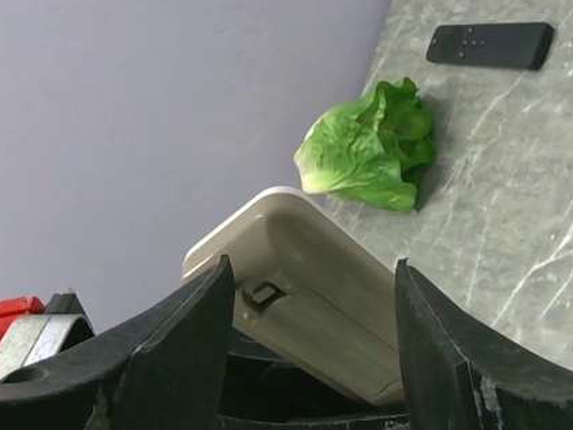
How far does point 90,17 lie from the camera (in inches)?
23.34

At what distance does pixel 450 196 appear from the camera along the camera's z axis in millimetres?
480

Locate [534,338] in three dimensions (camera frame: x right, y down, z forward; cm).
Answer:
(17.5, 8.8, 36.7)

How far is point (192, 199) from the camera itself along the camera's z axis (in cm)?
67.4

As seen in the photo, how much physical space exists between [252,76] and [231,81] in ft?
0.087

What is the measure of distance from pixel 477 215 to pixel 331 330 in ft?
1.045

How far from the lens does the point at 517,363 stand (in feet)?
0.251

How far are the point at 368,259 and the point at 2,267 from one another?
577 millimetres

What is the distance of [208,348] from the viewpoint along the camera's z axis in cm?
11.8

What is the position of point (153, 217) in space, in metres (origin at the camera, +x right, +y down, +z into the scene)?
(-0.159, 0.002, 0.664)

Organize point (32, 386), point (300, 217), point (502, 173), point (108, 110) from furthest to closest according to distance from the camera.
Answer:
point (108, 110), point (502, 173), point (300, 217), point (32, 386)

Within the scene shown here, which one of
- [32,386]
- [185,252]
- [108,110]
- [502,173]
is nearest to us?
[32,386]

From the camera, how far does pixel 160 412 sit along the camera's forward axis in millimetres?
89

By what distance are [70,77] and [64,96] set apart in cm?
2.2

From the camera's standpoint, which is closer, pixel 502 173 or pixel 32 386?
pixel 32 386

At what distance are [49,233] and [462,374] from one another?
0.630 meters

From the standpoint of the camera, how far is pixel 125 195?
64.8cm

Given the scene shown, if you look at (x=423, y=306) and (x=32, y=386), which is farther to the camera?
(x=423, y=306)

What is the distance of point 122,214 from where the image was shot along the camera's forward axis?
25.62 inches

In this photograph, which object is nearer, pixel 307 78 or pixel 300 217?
pixel 300 217

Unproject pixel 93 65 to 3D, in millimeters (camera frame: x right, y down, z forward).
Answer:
(-211, -164, 605)

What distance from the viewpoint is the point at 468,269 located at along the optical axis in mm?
440

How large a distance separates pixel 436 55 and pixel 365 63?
0.617ft
